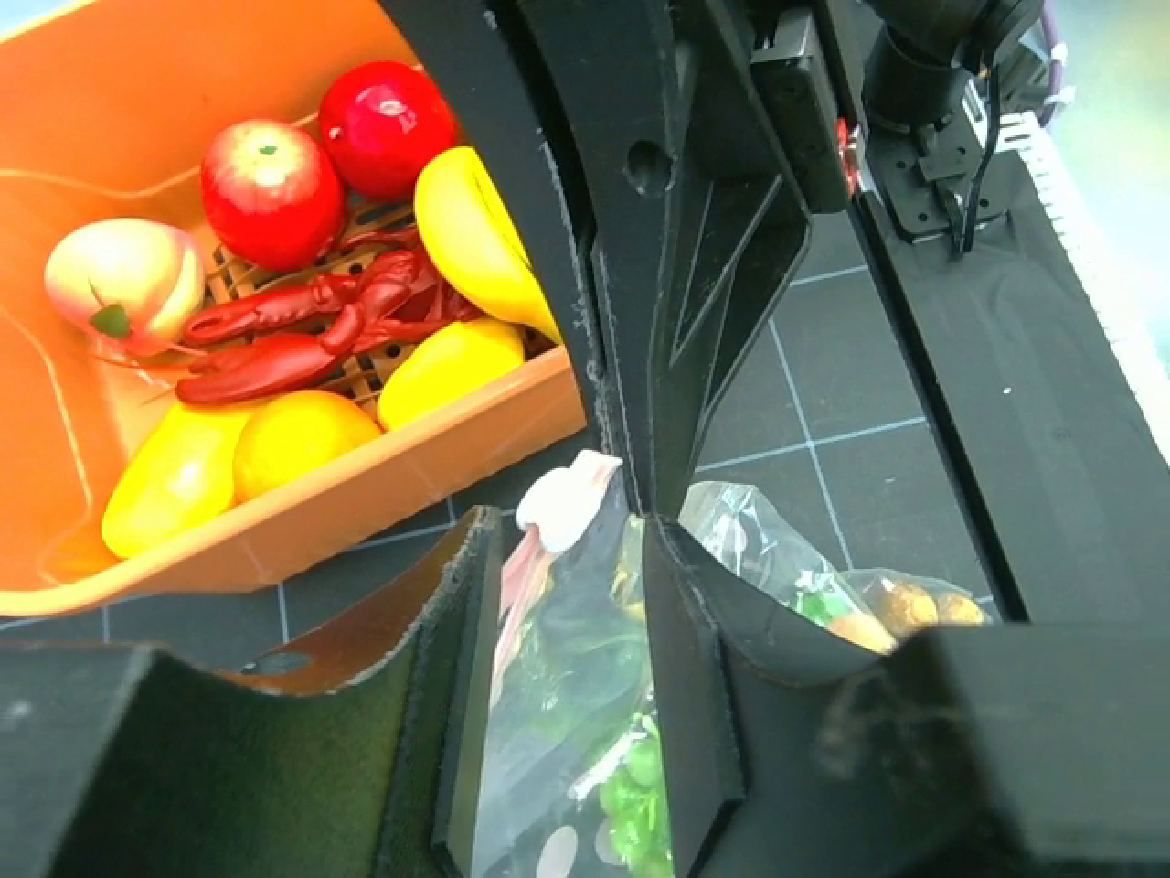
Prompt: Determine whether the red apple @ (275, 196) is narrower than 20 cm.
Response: Yes

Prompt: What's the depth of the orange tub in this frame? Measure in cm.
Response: 37.1 cm

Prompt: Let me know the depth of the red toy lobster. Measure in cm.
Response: 38.9 cm

